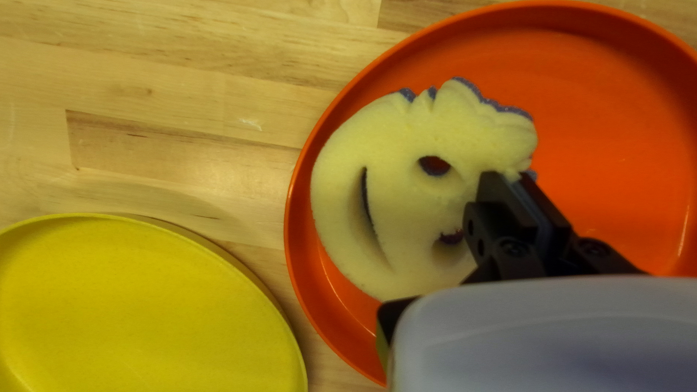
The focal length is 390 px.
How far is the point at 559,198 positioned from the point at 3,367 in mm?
414

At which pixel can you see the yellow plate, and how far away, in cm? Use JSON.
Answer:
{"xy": [130, 305], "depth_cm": 27.4}

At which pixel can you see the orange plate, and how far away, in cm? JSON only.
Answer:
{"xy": [617, 130], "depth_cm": 21.1}

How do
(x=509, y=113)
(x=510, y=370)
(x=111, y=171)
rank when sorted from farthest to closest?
(x=111, y=171), (x=509, y=113), (x=510, y=370)

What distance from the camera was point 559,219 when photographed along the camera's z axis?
11.8cm

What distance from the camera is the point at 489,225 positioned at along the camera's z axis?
13.0 centimetres

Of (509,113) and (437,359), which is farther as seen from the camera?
(509,113)

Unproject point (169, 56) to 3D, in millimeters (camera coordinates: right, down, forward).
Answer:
(-99, -80, 213)

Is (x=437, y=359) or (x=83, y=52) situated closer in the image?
(x=437, y=359)

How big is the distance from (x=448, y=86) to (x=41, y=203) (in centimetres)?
26.4

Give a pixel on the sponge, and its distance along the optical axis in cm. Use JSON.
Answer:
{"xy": [392, 189], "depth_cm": 16.1}

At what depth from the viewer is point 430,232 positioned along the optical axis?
0.545 feet

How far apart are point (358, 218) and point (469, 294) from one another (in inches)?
3.95

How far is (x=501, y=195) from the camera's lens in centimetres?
13.2

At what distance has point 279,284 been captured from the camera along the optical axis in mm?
263

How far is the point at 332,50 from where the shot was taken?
207 mm

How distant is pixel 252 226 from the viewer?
0.248m

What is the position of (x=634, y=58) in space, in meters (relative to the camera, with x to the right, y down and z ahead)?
(0.144, -0.072, 0.194)

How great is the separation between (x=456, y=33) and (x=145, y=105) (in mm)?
176

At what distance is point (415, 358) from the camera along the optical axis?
6.7 centimetres
